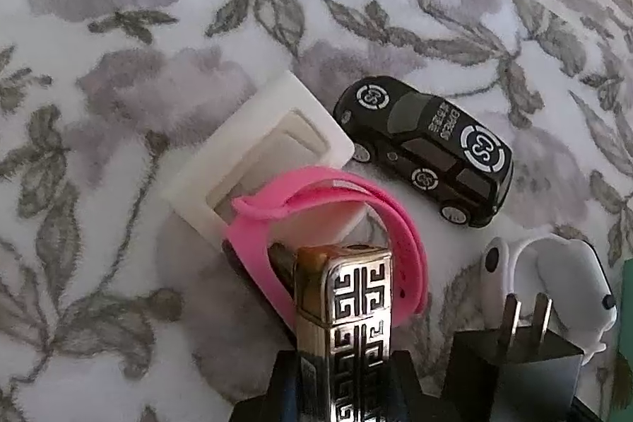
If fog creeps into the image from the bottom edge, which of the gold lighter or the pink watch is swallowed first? The gold lighter.
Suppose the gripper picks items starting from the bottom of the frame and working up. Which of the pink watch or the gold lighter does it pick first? The gold lighter.
